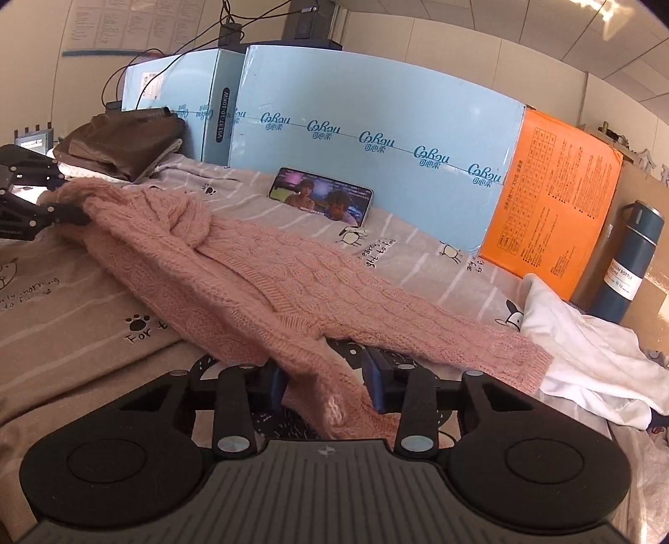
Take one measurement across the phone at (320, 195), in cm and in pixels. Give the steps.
Actual size ≈ 16.4 cm
Edge pixels: (272, 183), (369, 209)
Apparent size = sqrt((369 - 272)^2 + (209 - 183)^2) = 100 px
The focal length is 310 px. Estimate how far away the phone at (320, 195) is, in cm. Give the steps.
Depth = focal length * actual size / apparent size = 310 * 16.4 / 100 = 50.8 cm
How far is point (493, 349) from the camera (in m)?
0.231
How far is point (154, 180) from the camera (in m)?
0.486
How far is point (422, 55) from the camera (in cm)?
309.0
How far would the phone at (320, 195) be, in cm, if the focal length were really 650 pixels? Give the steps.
Depth = focal length * actual size / apparent size = 650 * 16.4 / 100 = 106.6 cm
